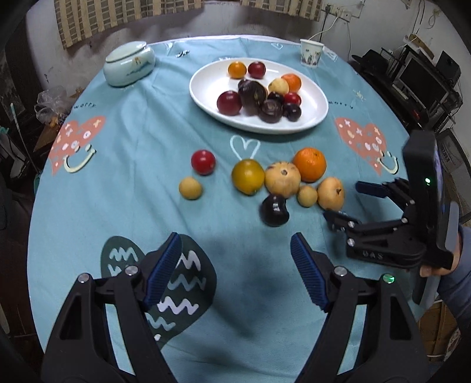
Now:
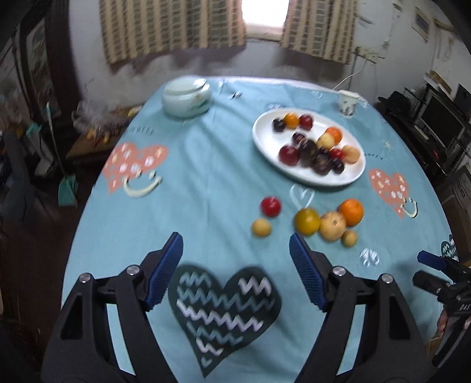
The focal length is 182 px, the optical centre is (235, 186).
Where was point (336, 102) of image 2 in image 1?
[299, 52]
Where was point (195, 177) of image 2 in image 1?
[126, 141]
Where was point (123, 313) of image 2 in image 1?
on the gripper
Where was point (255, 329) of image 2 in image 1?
[190, 312]
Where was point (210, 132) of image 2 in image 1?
[147, 92]
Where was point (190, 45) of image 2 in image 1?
[144, 15]
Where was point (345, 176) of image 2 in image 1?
[302, 122]
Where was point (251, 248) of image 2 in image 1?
[179, 214]
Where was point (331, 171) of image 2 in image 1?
[284, 118]
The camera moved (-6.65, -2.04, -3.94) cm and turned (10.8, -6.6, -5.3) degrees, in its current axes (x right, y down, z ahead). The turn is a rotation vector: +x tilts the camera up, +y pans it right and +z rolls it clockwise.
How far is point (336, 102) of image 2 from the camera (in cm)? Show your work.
In image 1: (299, 52)
Lens distortion: too large to triangulate
Estimated depth ≈ 52.7 cm
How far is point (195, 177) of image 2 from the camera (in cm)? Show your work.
In image 1: (126, 141)
Lens distortion: too large to triangulate
Estimated depth ≈ 30.4 cm
